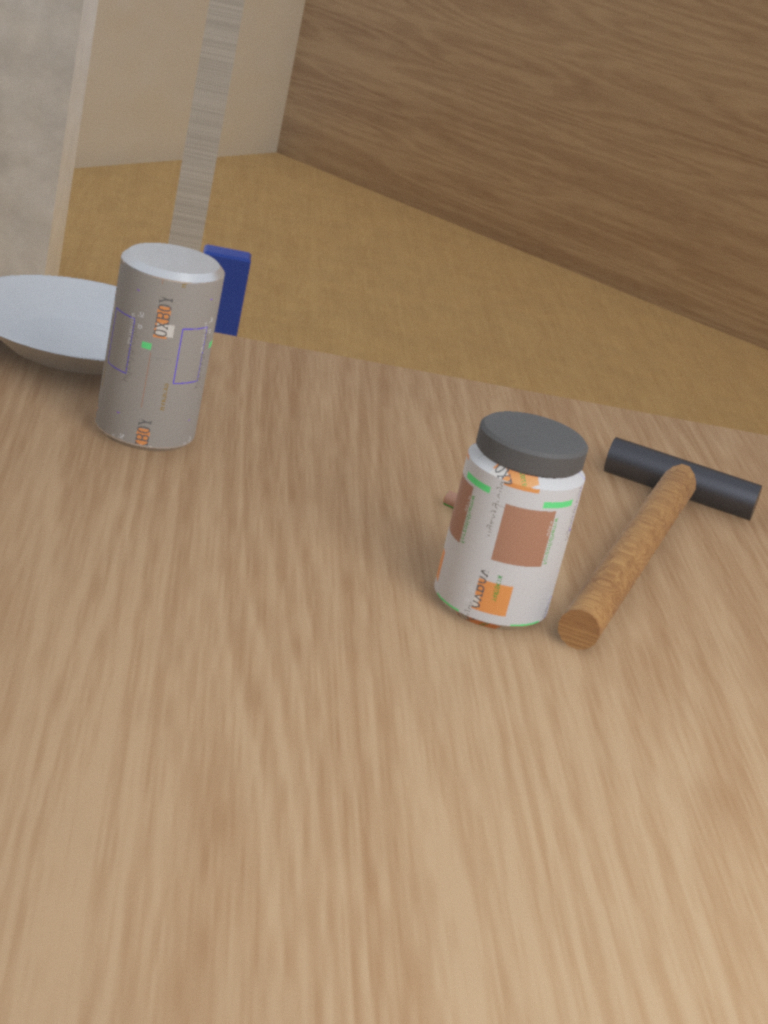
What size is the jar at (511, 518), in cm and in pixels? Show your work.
Actual span ≈ 12.5 cm
Opposite edges: (481, 625), (540, 416)
Span in the image = √((540 - 481)² + (625 - 416)²) = 217 px
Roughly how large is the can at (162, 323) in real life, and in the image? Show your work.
Actual span ≈ 13.3 cm
Opposite edges: (142, 449), (176, 245)
Span in the image = √((176 - 142)² + (449 - 245)²) = 207 px
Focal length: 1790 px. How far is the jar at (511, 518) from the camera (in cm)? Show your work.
Distance = focal length · actual span / span in the image = 1790 · 12.5 / 217 = 103.1 cm
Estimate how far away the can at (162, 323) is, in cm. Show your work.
Distance = focal length · actual span / span in the image = 1790 · 13.3 / 207 = 115.0 cm
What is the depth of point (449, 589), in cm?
103.5
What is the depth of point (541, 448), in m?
0.995
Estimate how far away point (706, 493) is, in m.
1.272
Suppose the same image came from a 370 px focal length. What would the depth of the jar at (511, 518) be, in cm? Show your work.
Distance = focal length · actual span / span in the image = 370 · 12.5 / 217 = 21.3 cm
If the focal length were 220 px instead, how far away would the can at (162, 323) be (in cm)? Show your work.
Distance = focal length · actual span / span in the image = 220 · 13.3 / 207 = 14.1 cm
